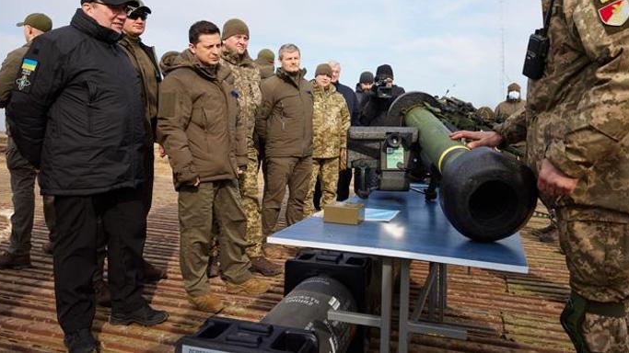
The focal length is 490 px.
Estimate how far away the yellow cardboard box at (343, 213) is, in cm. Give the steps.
Endpoints: (322, 213), (364, 214)
Actual span ≈ 25.5 cm
Span in the image = √((364 - 322)² + (214 - 213)²) = 42 px
Depth = focal length · actual span / span in the image = 490 · 25.5 / 42 = 297.5 cm
